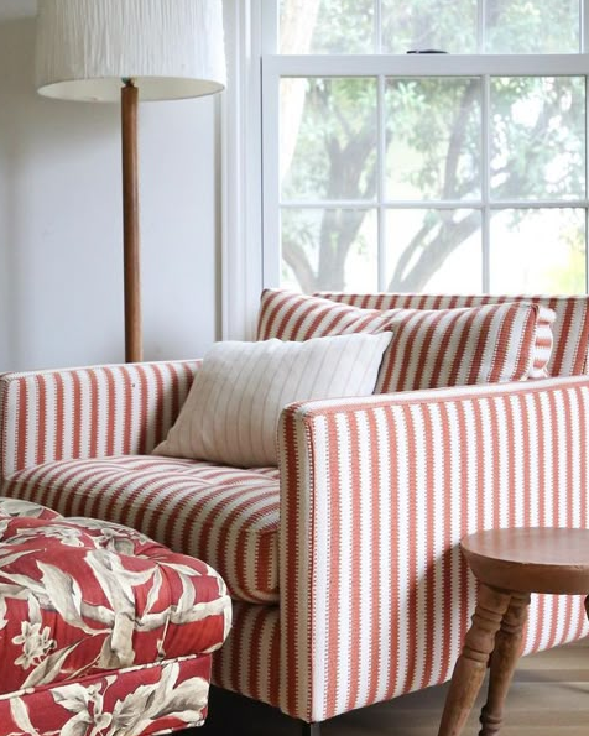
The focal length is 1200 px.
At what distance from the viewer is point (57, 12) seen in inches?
98.8

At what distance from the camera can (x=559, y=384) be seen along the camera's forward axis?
2.09 metres

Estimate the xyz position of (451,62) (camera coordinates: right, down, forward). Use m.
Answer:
(0.39, -0.76, 3.02)

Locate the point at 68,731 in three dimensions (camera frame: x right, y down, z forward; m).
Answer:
(-0.29, 0.46, 1.53)

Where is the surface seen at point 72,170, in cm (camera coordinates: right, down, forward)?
(-55, -49, 297)

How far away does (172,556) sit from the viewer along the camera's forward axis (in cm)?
170

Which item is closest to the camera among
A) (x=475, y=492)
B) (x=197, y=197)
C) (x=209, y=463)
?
(x=475, y=492)

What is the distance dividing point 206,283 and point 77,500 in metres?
0.99

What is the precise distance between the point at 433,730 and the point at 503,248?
134cm

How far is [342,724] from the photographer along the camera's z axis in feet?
7.20

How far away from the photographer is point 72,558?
1563mm

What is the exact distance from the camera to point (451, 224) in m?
3.07

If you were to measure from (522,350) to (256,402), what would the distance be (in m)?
0.50

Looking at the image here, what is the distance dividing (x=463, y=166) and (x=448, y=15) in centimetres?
39

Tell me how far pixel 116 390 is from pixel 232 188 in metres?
0.72

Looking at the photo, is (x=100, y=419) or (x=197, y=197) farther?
(x=197, y=197)

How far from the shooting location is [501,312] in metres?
2.27

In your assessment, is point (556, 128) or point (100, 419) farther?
point (556, 128)

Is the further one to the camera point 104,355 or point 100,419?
point 104,355

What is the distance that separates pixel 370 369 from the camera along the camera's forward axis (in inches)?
91.2

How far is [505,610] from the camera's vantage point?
5.92ft

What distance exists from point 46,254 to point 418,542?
1483 millimetres

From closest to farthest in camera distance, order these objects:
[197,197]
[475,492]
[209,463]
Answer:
[475,492] < [209,463] < [197,197]
